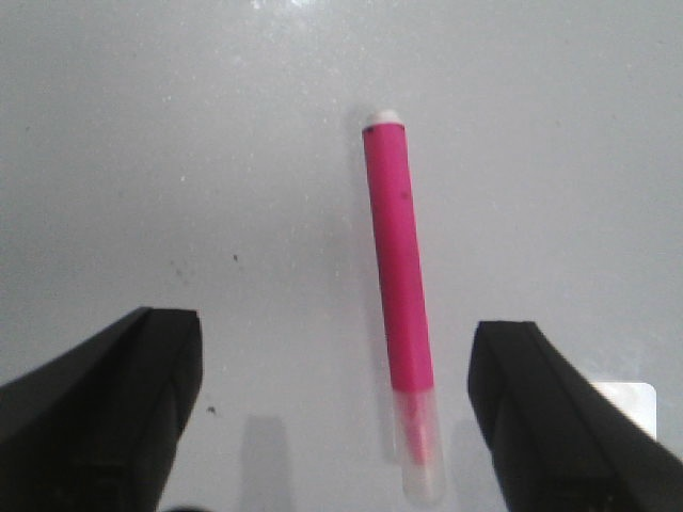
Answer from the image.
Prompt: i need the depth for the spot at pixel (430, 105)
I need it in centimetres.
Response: 20.4

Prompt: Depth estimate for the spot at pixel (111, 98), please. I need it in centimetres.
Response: 20.8

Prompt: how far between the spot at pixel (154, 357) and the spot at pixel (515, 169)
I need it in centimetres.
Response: 15.5

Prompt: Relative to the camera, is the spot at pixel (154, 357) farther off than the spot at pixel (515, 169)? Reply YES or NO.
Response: NO.

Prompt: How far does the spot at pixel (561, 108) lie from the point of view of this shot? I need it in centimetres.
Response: 20.3

